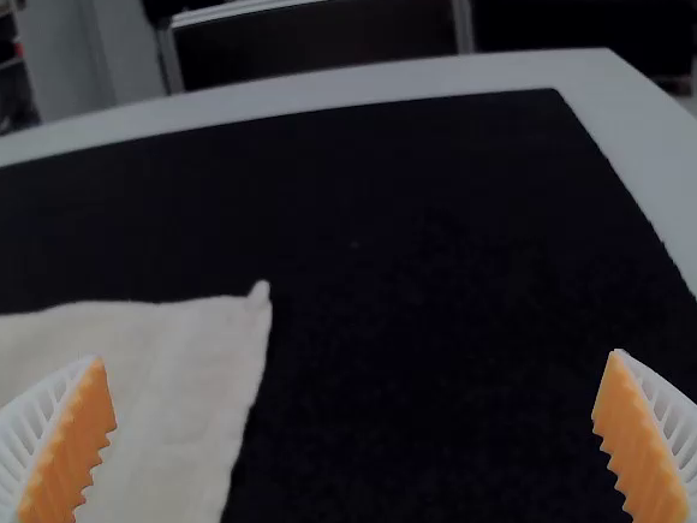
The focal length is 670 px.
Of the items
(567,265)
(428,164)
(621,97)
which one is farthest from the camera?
(621,97)

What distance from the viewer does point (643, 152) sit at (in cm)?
64.7

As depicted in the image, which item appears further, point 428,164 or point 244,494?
point 428,164

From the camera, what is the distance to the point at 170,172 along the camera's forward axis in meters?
0.75

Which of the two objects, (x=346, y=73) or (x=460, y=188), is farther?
(x=346, y=73)

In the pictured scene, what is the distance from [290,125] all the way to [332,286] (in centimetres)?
38.9

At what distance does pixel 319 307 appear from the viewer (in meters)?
0.47

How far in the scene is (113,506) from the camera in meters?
0.33

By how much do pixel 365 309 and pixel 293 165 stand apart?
0.29 meters

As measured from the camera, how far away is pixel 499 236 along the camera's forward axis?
52.4cm

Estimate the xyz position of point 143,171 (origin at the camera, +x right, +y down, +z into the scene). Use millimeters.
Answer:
(-249, -110, 771)

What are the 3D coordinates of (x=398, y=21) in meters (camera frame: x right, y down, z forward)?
(0.121, -0.582, 1.513)

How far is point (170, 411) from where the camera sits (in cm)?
39.5

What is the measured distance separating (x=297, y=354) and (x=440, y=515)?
0.16 m

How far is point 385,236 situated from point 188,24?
49.40 inches

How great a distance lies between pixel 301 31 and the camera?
1.55m

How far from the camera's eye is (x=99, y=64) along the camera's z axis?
354.5cm

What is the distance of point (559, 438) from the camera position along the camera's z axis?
13.13 inches

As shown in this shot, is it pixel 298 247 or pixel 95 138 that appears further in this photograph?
pixel 95 138

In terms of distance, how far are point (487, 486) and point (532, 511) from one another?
3.0cm

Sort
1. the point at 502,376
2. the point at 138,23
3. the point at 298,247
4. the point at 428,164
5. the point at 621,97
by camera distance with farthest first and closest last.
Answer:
the point at 138,23
the point at 621,97
the point at 428,164
the point at 298,247
the point at 502,376

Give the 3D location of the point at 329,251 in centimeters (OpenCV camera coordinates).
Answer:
(-1.5, -0.8, 54.1)

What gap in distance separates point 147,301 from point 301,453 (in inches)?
8.76
